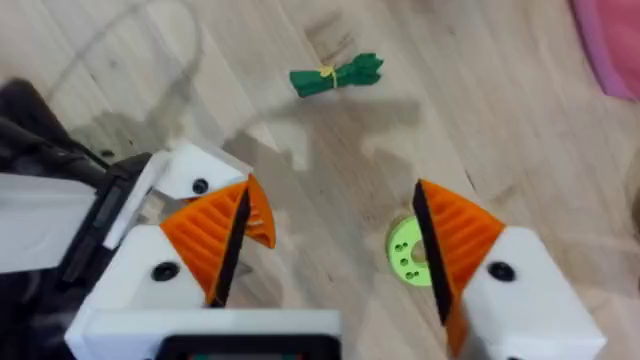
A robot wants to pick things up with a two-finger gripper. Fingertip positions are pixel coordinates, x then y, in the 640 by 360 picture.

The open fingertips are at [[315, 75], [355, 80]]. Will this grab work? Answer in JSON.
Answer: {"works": false, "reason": "too_narrow"}

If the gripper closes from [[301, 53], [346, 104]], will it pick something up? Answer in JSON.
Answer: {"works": true}

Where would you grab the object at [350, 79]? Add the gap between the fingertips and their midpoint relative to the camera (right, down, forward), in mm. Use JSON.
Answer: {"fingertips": [[332, 57], [338, 97]], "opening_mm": 44, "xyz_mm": [12, -108, 410]}

